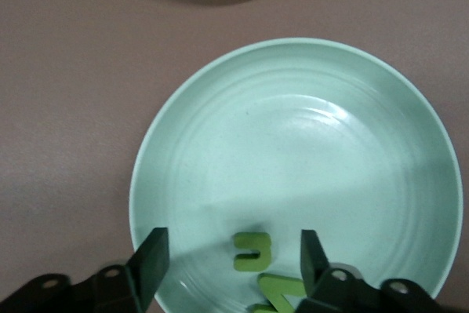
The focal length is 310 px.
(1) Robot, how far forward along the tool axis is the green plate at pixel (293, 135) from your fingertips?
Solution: 4.1 cm.
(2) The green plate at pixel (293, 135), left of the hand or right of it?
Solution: Right.
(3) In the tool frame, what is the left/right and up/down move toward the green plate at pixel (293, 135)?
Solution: Right by 3.7 cm and up by 5.9 cm.
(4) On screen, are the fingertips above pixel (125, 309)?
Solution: Yes.
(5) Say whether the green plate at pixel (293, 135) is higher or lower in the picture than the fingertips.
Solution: Higher.
